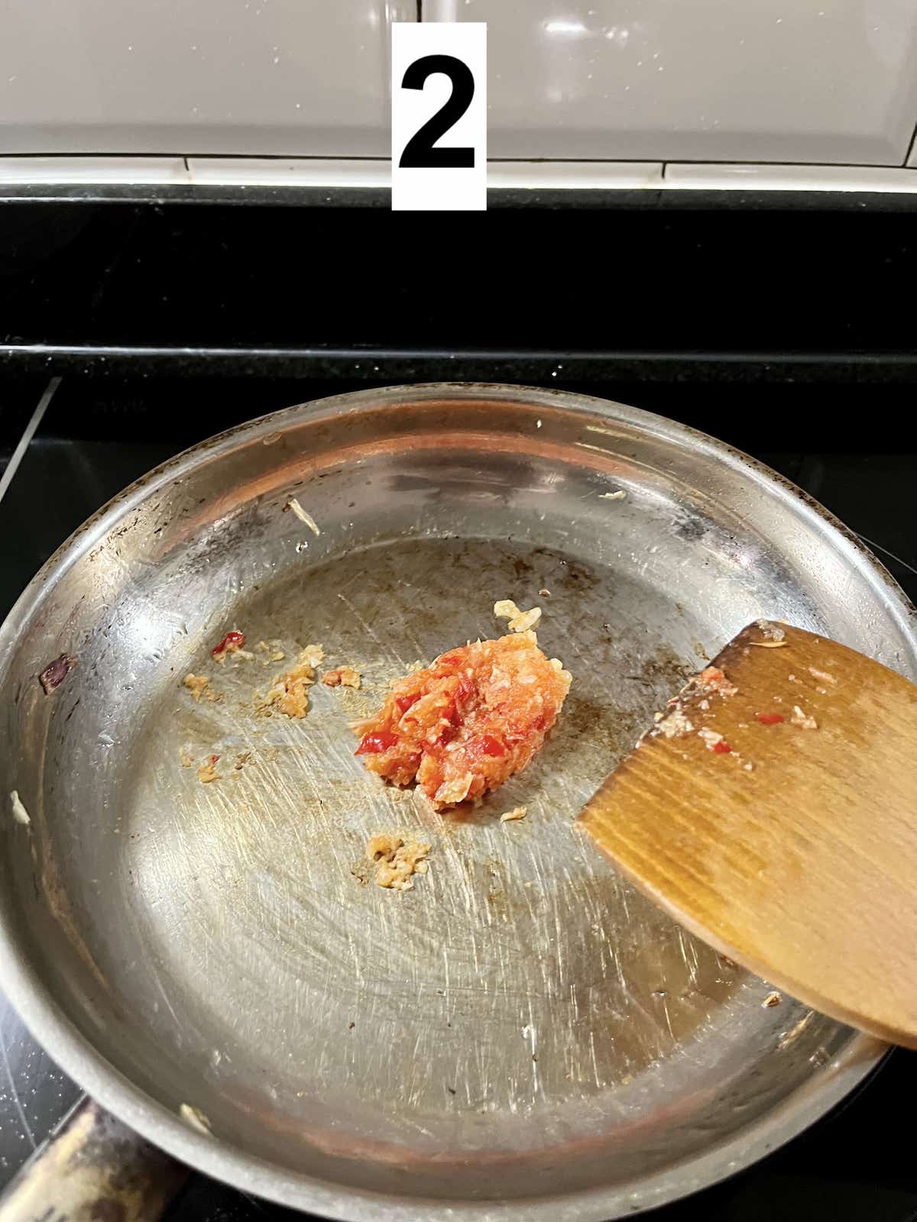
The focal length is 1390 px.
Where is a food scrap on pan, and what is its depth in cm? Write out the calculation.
Location: (466, 720)
Opposite edges: (371, 771), (562, 666)
Span in pixels = sqrt((562 - 371)^2 + (771 - 666)^2) = 218 px
Actual span: about 6.0 cm
Distance from the camera = focal length * actual span / span in pixels = 1390 * 6.0 / 218 = 38.3 cm
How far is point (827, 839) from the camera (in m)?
0.343
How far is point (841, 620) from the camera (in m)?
0.406
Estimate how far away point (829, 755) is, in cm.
35.9
